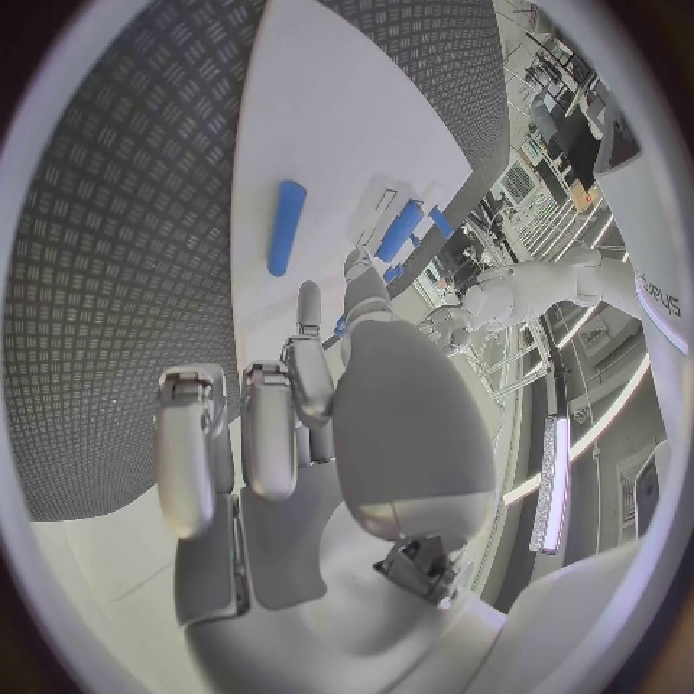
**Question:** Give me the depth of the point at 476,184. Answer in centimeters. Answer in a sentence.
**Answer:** From the viewpoint of this photo, the point at 476,184 is 33 cm away.

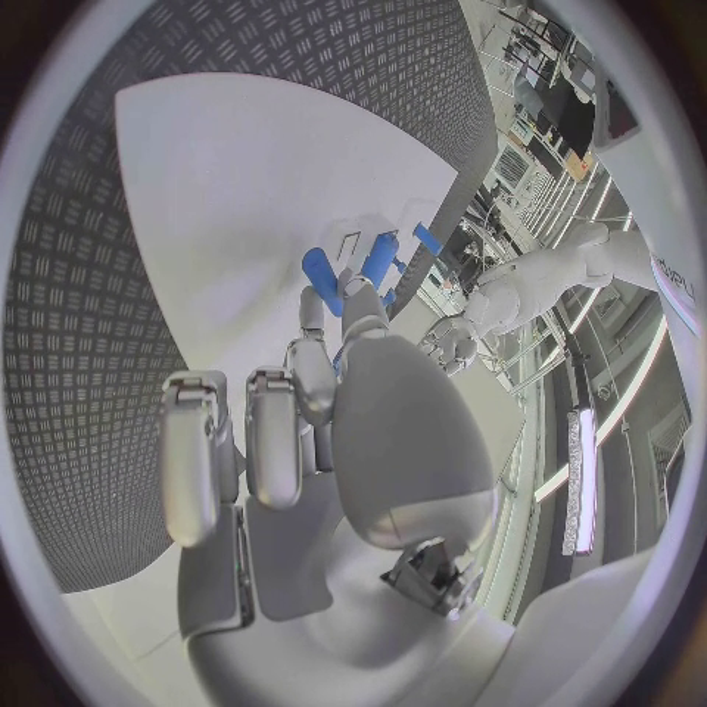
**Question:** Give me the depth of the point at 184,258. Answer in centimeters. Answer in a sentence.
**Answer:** From the viewpoint of this photo, the point at 184,258 is 7 cm away.

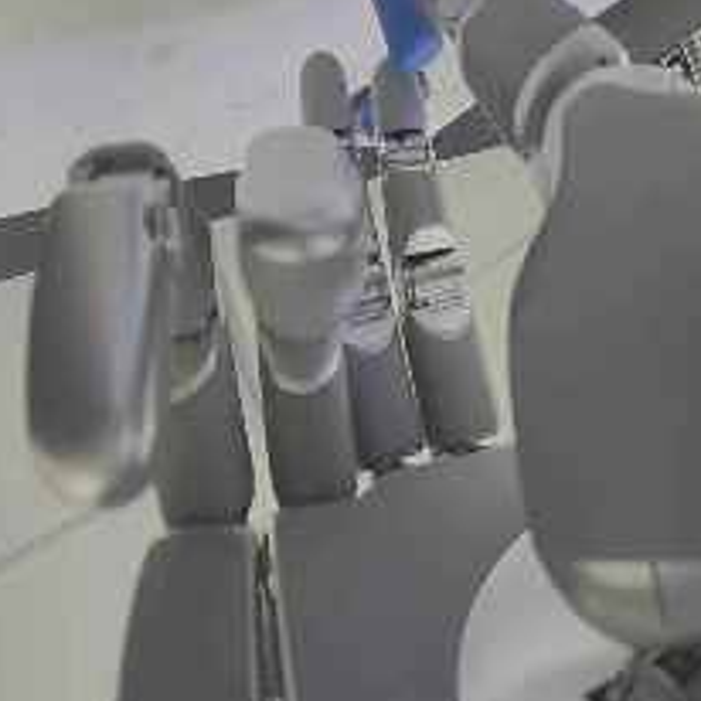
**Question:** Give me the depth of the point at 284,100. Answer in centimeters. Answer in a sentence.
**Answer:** From the viewpoint of this photo, the point at 284,100 is 24 cm away.

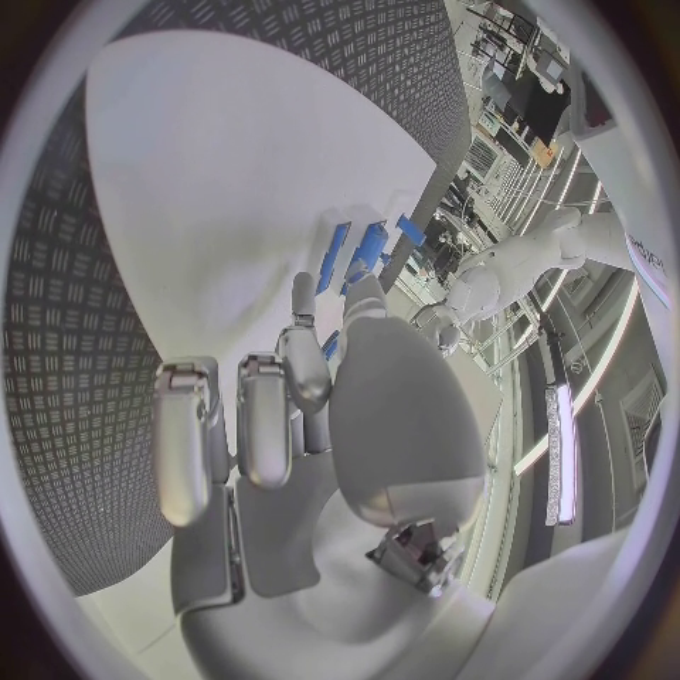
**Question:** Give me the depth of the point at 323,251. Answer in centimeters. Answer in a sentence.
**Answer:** From the viewpoint of this photo, the point at 323,251 is 14 cm away.

